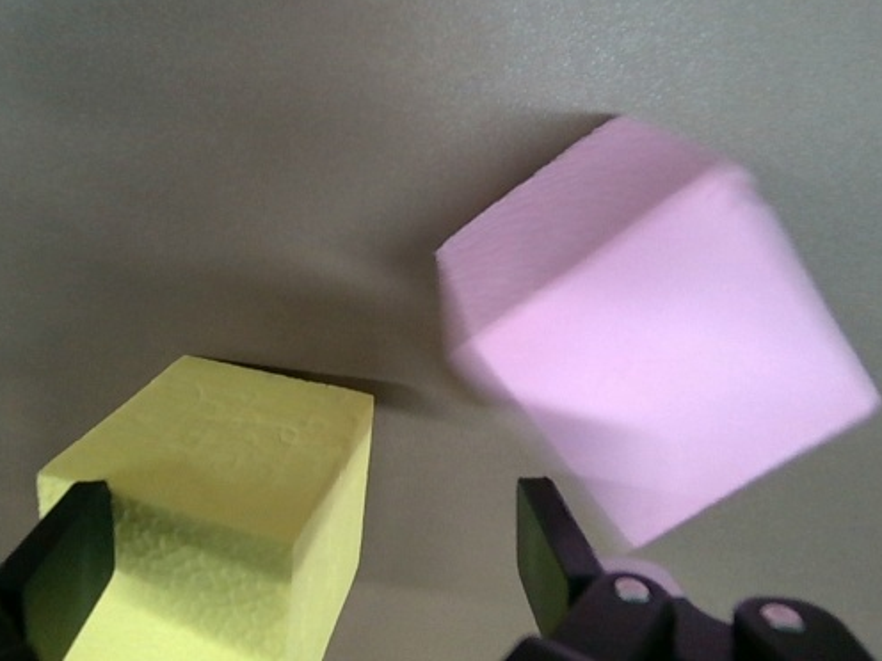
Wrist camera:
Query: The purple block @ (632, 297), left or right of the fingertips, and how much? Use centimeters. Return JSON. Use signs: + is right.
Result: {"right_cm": 6.2}
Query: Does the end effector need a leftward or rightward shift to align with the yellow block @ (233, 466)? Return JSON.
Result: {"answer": "left"}
